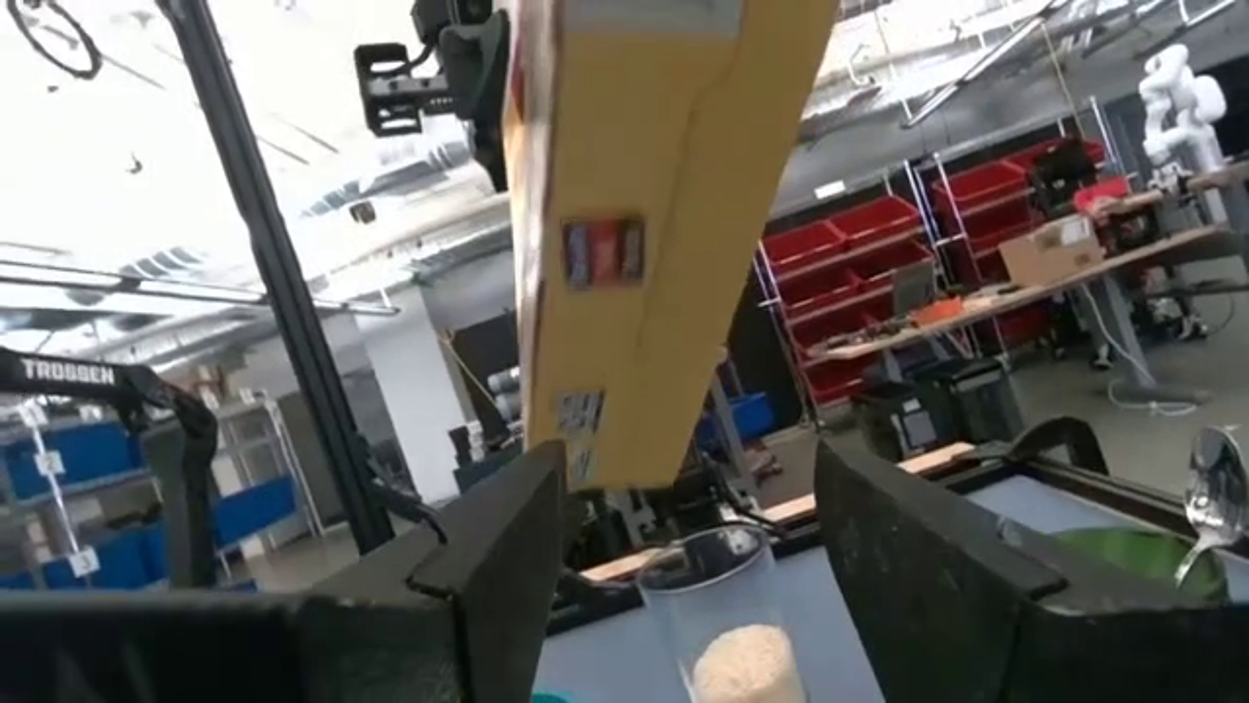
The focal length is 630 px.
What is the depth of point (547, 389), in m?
0.185
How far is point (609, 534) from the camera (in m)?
2.819
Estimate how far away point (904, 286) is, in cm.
343.6
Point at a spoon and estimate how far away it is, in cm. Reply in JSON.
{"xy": [1216, 496], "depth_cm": 26.7}
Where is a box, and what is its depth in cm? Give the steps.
Location: (1047, 254)
Opposite edges: (1042, 229), (1062, 278)
Apparent size = √((1062 − 1042)² + (278 − 229)²) = 53 px
Actual size ≈ 23.6 cm
Distance = focal length × actual size ÷ apparent size = 630 × 23.6 ÷ 53 = 280.5 cm
